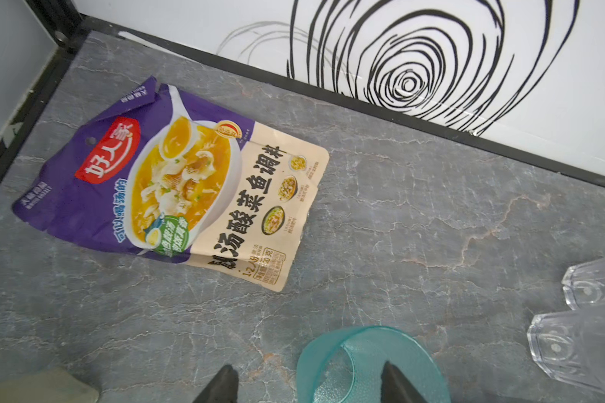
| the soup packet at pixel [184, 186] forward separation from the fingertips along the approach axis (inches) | 6.6 |
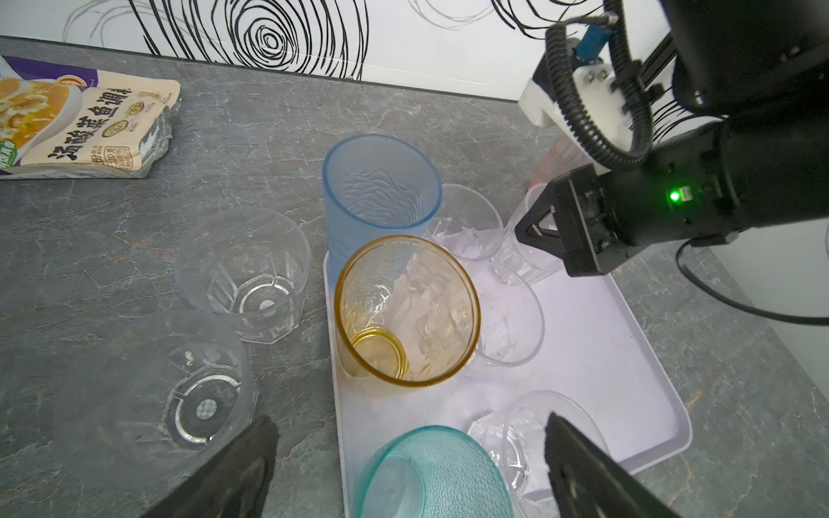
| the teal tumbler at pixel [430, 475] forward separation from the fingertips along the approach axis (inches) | 1.0 |
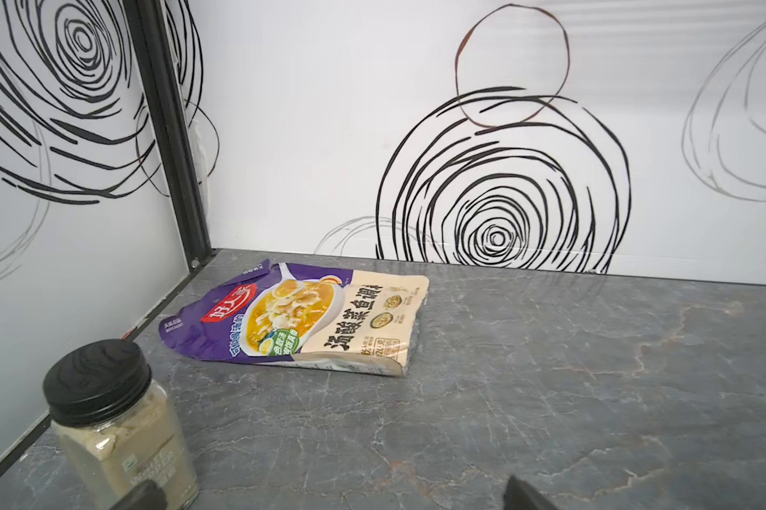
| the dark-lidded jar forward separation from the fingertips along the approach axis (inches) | 2.4 |
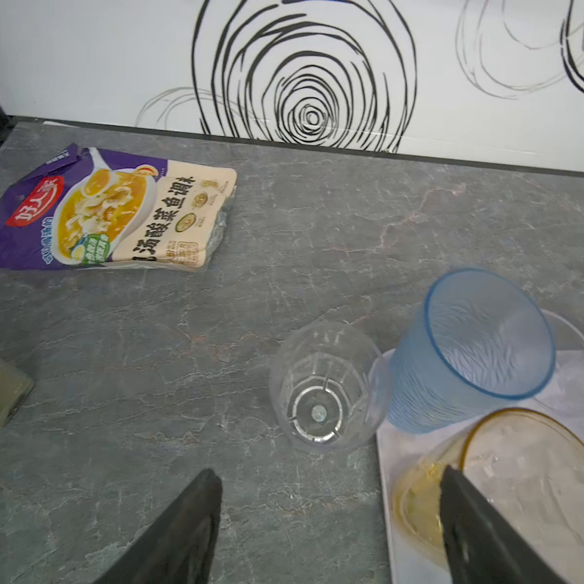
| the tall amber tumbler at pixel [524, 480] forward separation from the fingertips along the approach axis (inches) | 1.9 |
